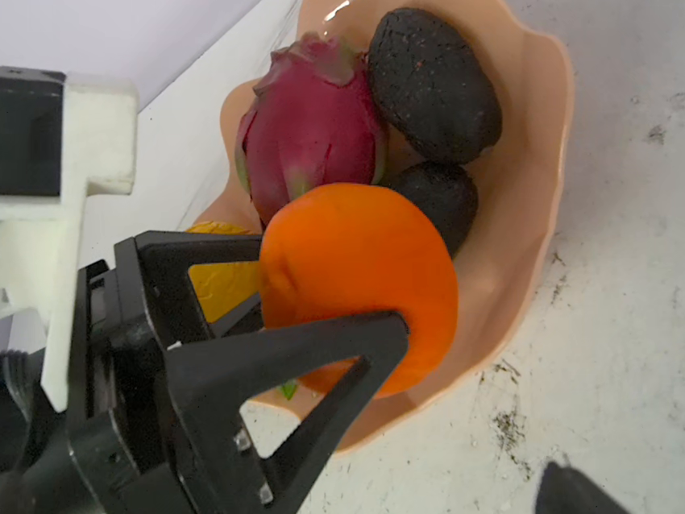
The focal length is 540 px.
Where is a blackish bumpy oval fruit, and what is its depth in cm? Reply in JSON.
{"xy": [433, 92], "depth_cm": 25.9}
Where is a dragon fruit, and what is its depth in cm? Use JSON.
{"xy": [309, 132], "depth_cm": 29.1}
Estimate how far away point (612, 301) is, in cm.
23.7
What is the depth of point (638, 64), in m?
0.256
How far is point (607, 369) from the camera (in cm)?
23.1
